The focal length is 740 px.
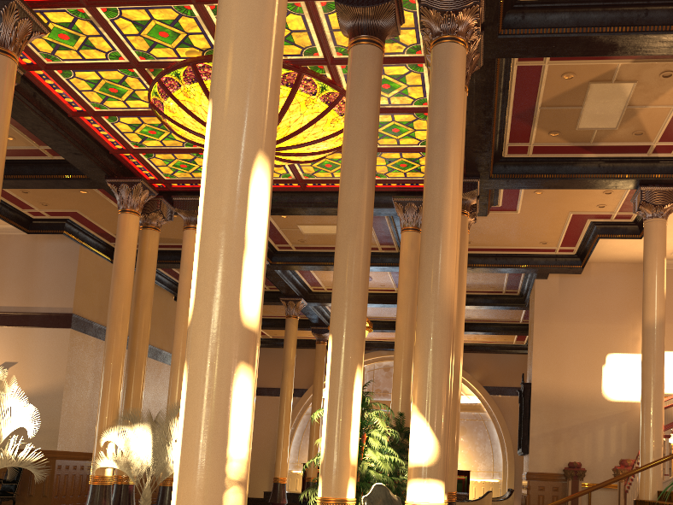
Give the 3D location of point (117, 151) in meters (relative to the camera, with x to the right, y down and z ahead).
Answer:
(-3.56, -1.57, 12.84)

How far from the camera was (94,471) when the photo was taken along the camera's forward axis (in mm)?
11598

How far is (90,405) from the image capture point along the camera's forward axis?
57.1 feet

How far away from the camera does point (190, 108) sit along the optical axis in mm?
10455

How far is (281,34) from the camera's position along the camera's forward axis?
4.09 metres

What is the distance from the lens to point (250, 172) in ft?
12.4

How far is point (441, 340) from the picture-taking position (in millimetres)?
6759

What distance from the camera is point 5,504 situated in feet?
51.8

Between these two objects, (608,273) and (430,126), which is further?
(608,273)

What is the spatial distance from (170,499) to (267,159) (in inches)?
395

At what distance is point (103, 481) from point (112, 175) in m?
5.12

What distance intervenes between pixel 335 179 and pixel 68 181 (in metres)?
4.58

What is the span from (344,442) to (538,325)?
37.9 feet

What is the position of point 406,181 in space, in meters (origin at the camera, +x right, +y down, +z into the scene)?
(1.19, -1.19, 13.13)

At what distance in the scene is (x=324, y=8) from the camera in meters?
8.77

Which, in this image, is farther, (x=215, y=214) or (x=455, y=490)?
(x=455, y=490)

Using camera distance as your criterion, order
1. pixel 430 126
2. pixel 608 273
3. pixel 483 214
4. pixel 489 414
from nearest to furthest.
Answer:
pixel 430 126 < pixel 483 214 < pixel 608 273 < pixel 489 414

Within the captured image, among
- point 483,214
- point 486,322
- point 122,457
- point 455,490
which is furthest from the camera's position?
point 486,322

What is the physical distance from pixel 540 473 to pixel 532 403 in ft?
5.34

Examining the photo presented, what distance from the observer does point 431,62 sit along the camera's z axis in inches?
302

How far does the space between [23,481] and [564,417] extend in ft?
39.5

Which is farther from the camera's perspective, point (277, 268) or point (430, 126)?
point (277, 268)

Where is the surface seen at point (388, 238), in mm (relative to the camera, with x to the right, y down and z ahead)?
(1124, -278, 16365)
